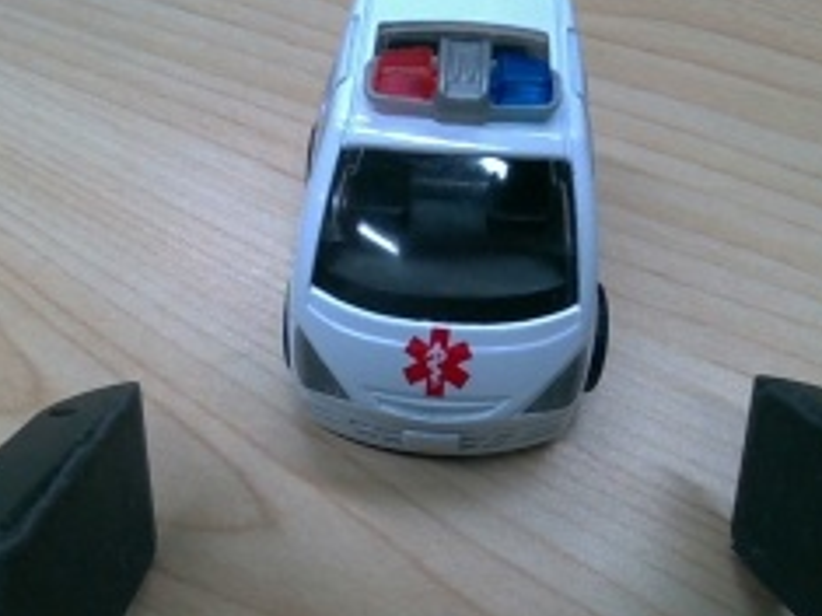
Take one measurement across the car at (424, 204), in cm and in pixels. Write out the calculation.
Real size ≈ 3.4 cm
Endpoints: (306, 204), (592, 204)
Apparent size = 592 − 306 = 286 px
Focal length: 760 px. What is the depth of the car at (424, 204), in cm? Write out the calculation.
Distance from the camera = focal length × real size ÷ apparent size = 760 × 3.4 ÷ 286 = 9.0 cm
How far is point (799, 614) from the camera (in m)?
0.08
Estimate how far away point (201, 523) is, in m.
0.10
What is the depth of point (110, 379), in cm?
11.6
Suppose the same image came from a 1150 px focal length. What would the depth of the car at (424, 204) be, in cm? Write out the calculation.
Distance from the camera = focal length × real size ÷ apparent size = 1150 × 3.4 ÷ 286 = 13.7 cm
